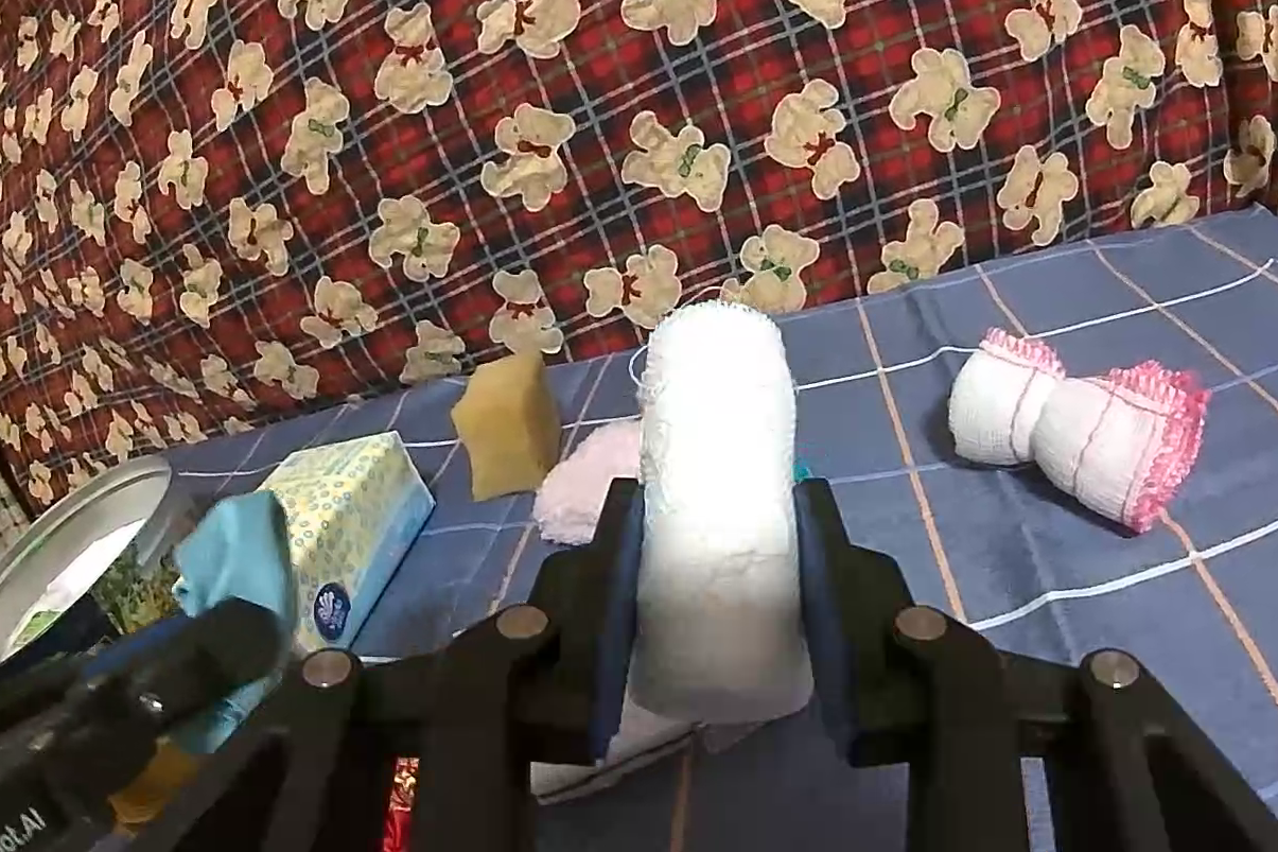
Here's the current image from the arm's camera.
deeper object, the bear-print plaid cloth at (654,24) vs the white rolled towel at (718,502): bear-print plaid cloth
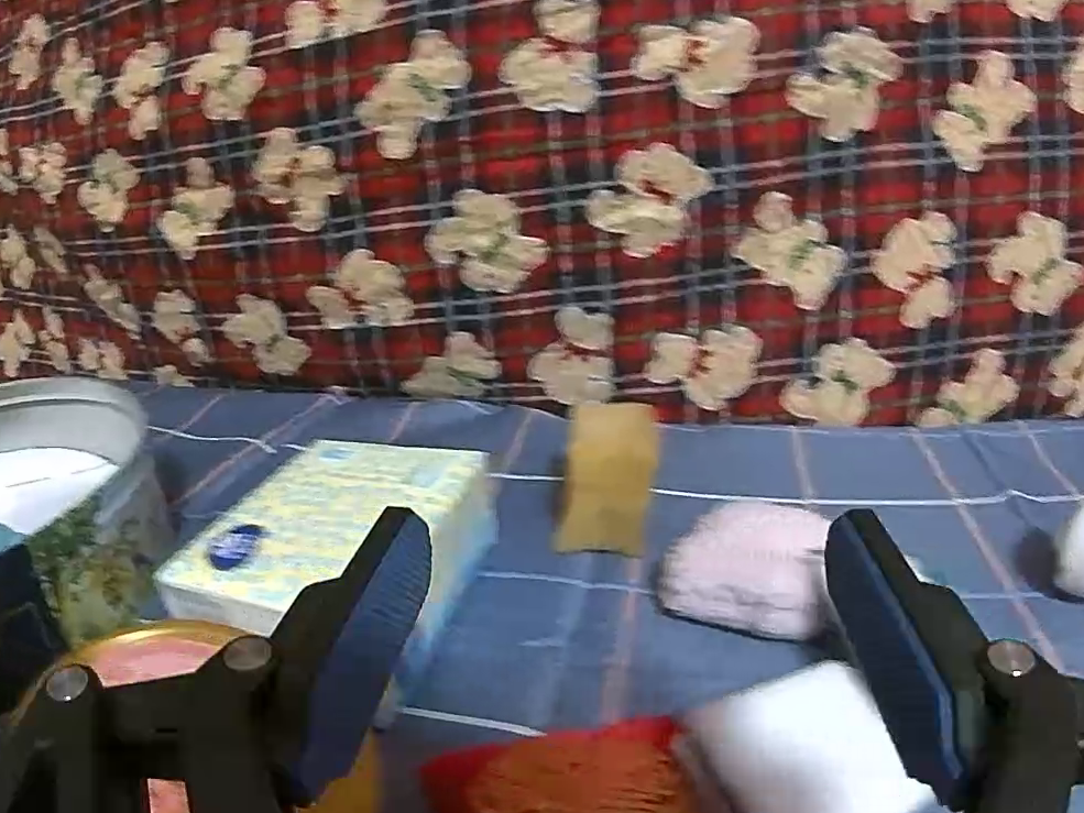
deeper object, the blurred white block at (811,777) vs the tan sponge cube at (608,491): tan sponge cube
